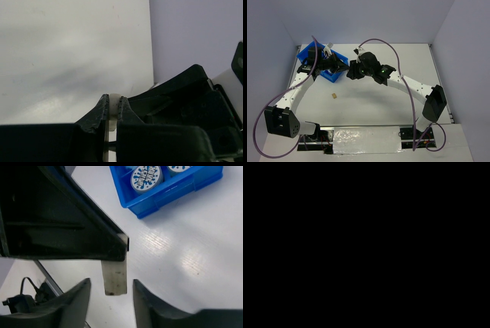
Should the hand be moved left or right to match up with the blue tray @ (x=174, y=190)? right
Where is the grey block @ (x=114, y=274) left-right relative to the gripper fingers, and how far? right by 4 mm
Guess how far the grey block @ (x=114, y=274) is from the lens. around 135 mm
In the approach direction, what's the distance between the fingertips and the blue tray @ (x=174, y=190)? around 217 mm
